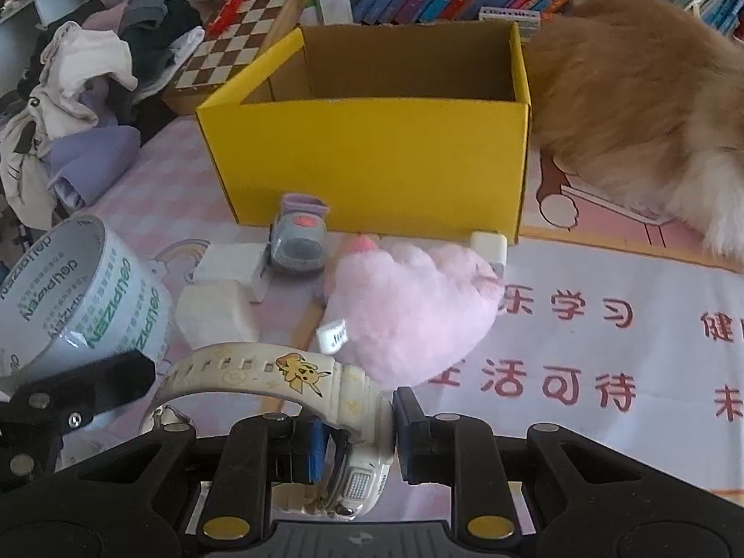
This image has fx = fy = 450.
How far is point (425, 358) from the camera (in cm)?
22.3
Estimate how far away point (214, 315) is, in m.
0.255
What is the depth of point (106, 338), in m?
0.133
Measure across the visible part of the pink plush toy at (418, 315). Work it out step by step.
Actual span: about 9.1 cm
Endpoints: (326, 309), (493, 321)
Span in pixels = sqrt((493 - 326)^2 + (321 - 309)^2) = 167 px
